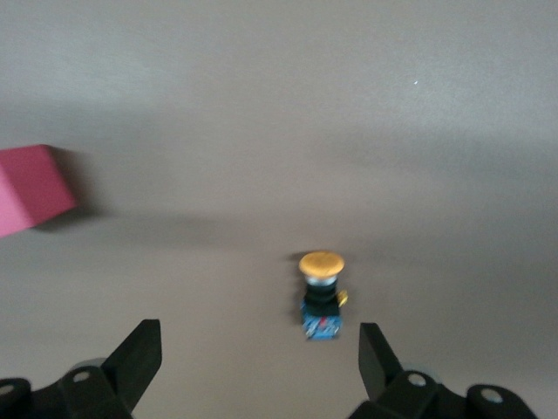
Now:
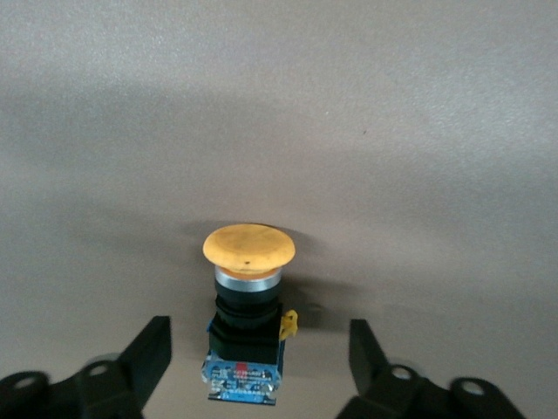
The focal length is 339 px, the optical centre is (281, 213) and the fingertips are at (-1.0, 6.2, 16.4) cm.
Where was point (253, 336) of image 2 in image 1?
[326, 305]
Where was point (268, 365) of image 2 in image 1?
[335, 317]
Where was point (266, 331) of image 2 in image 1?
[332, 302]
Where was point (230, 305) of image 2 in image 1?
[314, 291]
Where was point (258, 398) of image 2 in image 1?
[330, 336]
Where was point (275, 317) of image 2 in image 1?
[335, 295]
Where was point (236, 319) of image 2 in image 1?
[317, 298]
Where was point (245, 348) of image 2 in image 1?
[323, 311]
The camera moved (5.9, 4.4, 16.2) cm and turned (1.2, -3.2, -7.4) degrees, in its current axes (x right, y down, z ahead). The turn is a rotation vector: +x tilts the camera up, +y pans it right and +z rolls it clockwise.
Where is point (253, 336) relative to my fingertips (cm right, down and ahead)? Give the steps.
Match in image 1: (326, 305)
Lens distortion: small
With the camera's turn undone = (326, 305) rotated by (-1.2, 3.2, 7.4) degrees = (333, 320)
Disparity in x = 333 - 253 = 80 px
Pixels from centre = 333 - 281 = 52 px
Depth = (focal length * move right - pixels from centre * move ahead) / disparity = (339 * 5.9 - 52 * 16.2) / 80 = (2000.1 - 842.4) / 80 = 1157.7 / 80 = 14.5 cm
Right of the camera = (x - centre x) * depth / focal length = (253 - 281) * 14.5 / 339 = -1.2 cm
Down from the camera = (y - centre y) * depth / focal length = (336 - 213) * 14.5 / 339 = 5.3 cm
From the fingertips = (right, down, depth) - fingertips = (-1.2, 5.3, 14.5) - (-1.0, 6.2, 16.4) = (-0.2, -0.9, -1.9) cm
Would closing now pinch that exact spot? maybe
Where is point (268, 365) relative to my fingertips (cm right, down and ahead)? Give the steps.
Match in image 1: (335, 317)
Lens distortion: small
With the camera's turn undone = (335, 317) rotated by (-1.2, 3.2, 7.4) degrees = (340, 333)
Disparity in x = 340 - 268 = 72 px
Pixels from centre = 340 - 281 = 59 px
Depth = (focal length * move right - pixels from centre * move ahead) / disparity = (339 * 5.9 - 59 * 16.2) / 72 = (2000.1 - 955.8) / 72 = 1044.3 / 72 = 14.5 cm
Right of the camera = (x - centre x) * depth / focal length = (268 - 281) * 14.5 / 339 = -0.6 cm
Down from the camera = (y - centre y) * depth / focal length = (365 - 213) * 14.5 / 339 = 6.5 cm
From the fingertips = (right, down, depth) - fingertips = (-0.6, 6.5, 14.5) - (-1.0, 6.2, 16.4) = (0.4, 0.3, -1.9) cm
Would closing now pinch that exact spot? yes
